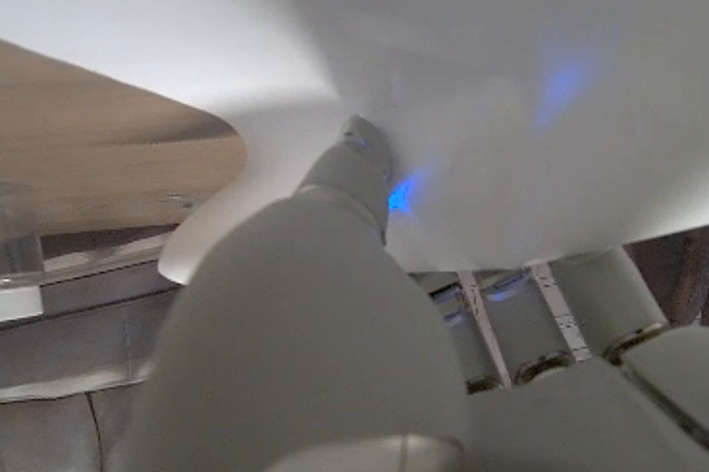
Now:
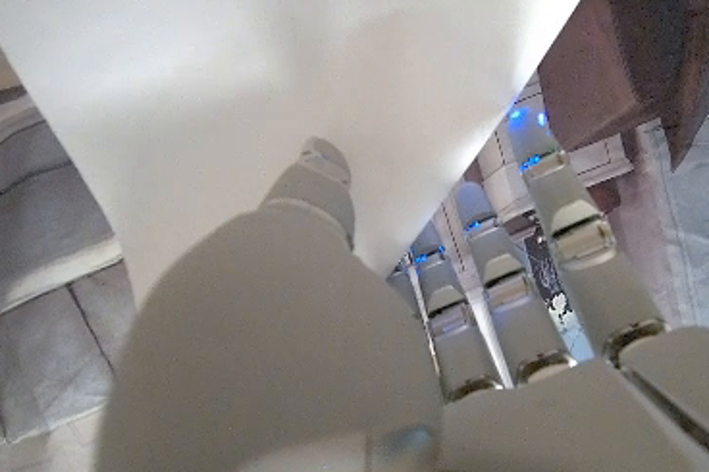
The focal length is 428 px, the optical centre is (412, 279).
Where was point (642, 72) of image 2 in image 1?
[648, 276]
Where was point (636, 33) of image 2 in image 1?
[646, 247]
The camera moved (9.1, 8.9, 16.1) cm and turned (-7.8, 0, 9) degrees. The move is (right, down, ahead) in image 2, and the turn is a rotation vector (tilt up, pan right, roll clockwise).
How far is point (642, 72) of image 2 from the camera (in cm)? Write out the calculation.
Same point in image 1: (648, 276)
Lens distortion: small, but non-square pixels can throw off triangulation
Estimated depth ≈ 58.9 cm
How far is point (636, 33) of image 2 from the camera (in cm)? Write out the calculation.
Same point in image 1: (646, 247)
Lens distortion: small, but non-square pixels can throw off triangulation
Estimated depth ≈ 58.2 cm
